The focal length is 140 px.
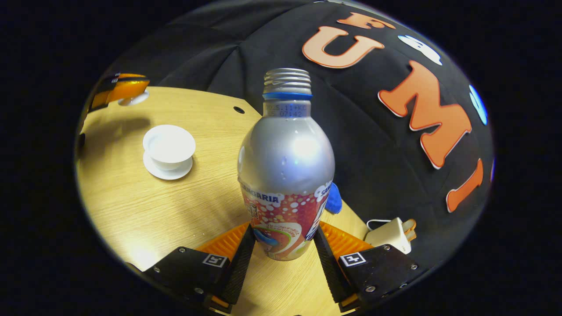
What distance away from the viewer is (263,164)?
0.075 meters

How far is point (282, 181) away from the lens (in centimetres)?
7.4

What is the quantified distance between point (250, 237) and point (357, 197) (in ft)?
1.735

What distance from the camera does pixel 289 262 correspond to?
212mm

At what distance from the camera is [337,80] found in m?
0.437

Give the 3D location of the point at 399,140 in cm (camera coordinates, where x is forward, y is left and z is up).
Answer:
(36.9, -42.0, 8.7)

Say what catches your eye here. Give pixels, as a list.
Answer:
- tabletop (131, 210)
- water bottle (286, 167)

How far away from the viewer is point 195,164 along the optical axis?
10.18 inches

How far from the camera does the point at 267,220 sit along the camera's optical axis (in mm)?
92

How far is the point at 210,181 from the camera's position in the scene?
0.256 metres

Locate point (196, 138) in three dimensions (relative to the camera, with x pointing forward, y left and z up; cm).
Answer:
(31.2, 22.3, 6.8)

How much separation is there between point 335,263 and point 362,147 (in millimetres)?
488

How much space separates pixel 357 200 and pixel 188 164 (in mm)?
606

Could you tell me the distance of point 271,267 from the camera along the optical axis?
7.37 inches

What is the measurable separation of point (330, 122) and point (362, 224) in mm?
519

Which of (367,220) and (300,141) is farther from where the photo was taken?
(367,220)

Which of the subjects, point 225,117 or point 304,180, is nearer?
point 304,180

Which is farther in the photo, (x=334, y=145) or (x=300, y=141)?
(x=334, y=145)
